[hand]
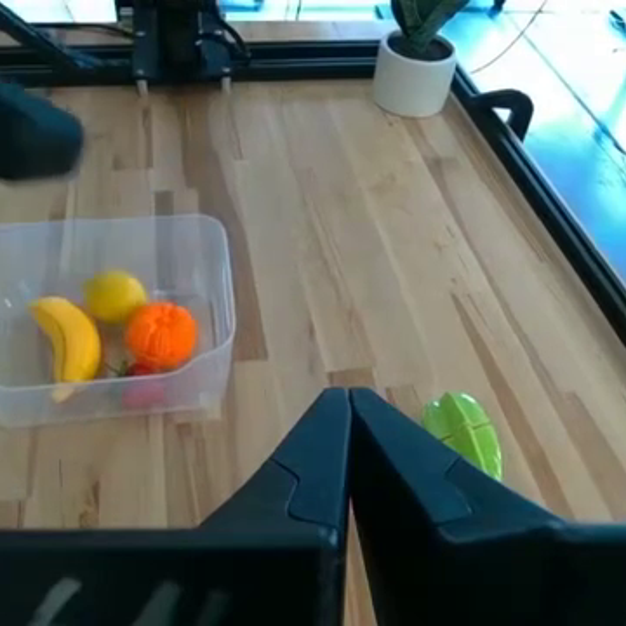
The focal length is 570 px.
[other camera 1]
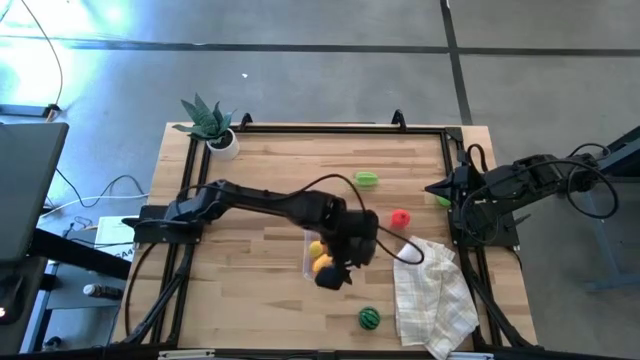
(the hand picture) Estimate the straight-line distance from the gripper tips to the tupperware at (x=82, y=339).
My estimate: 35.8 cm.
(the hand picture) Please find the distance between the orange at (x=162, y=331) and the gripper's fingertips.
About 33.9 cm from the orange at (x=162, y=331).
